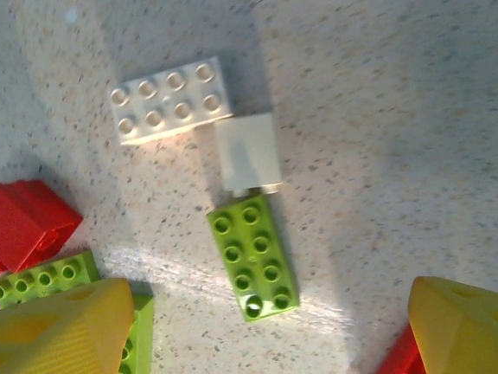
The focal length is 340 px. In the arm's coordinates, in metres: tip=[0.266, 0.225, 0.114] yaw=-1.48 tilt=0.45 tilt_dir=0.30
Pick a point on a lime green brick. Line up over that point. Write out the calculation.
Lime green brick: at (136, 356)
Where the gripper would land: (286, 225)
Gap right in the picture ≈ -0.085 m
Gap up in the picture ≈ -0.074 m
Picture right, in the arm's axes = (cos(yaw), sin(yaw)) = (cos(-1.48), sin(-1.48)) = (0.091, -0.996)
Picture up, in the arm's axes = (-sin(yaw), cos(yaw)) = (0.996, 0.091)
Move = gap right × picture right + gap up × picture up = -0.085 × (0.091, -0.996) + (-0.074) × (0.996, 0.091) = (-0.081, 0.078) m
Goal = tip + move = (0.266, 0.225) + (-0.081, 0.078) = (0.185, 0.303) m
Length of the move = √((-0.081)² + 0.078²) = 0.112 m
Lined up already (within 0.02 m)? 0.112 ≥ 0.02, so no
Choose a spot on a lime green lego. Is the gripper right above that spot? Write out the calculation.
Lime green lego: at (243, 228)
Where the gripper would land: (286, 225)
Gap right in the picture ≈ -0.022 m
Gap up in the picture ≈ 0.001 m
Picture right, in the arm's axes = (cos(yaw), sin(yaw)) = (cos(-1.48), sin(-1.48)) = (0.091, -0.996)
Picture up, in the arm's axes = (-sin(yaw), cos(yaw)) = (0.996, 0.091)
Move = gap right × picture right + gap up × picture up = -0.022 × (0.091, -0.996) + 0.001 × (0.996, 0.091) = (-0.001, 0.022) m
Goal = tip + move = (0.266, 0.225) + (-0.001, 0.022) = (0.265, 0.247) m
Length of the move = √((-0.001)² + 0.022²) = 0.022 m
Lined up (within 0.02 m)? 0.022 ≥ 0.02, so no
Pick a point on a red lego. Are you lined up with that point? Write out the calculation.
Red lego: at (30, 222)
Where the gripper would land: (286, 225)
Gap right in the picture ≈ -0.135 m
Gap up in the picture ≈ 0.005 m
Picture right, in the arm's axes = (cos(yaw), sin(yaw)) = (cos(-1.48), sin(-1.48)) = (0.091, -0.996)
Picture up, in the arm's axes = (-sin(yaw), cos(yaw)) = (0.996, 0.091)
Move = gap right × picture right + gap up × picture up = -0.135 × (0.091, -0.996) + 0.005 × (0.996, 0.091) = (-0.007, 0.135) m
Goal = tip + move = (0.266, 0.225) + (-0.007, 0.135) = (0.259, 0.360) m
Length of the move = √((-0.007)² + 0.135²) = 0.135 m
Lined up (within 0.02 m)? 0.135 ≥ 0.02, so no
